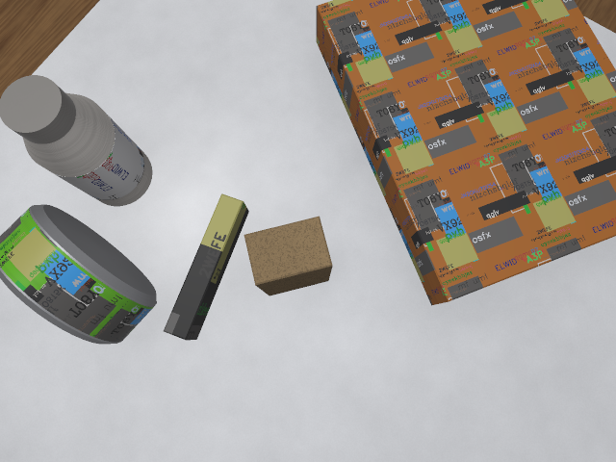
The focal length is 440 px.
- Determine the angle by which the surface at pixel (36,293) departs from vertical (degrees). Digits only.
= 75
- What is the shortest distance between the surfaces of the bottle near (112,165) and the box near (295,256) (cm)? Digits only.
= 9.2
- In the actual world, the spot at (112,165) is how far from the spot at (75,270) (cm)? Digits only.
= 7.2
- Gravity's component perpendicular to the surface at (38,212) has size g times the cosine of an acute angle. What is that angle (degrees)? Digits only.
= 58
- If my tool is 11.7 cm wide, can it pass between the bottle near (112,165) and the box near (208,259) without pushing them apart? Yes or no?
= No
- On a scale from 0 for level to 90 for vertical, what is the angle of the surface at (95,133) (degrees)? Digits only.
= 64
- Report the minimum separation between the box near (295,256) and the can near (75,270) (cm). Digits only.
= 6.1
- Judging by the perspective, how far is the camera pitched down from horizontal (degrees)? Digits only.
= 77
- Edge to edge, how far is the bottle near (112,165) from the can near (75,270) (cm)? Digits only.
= 1.6
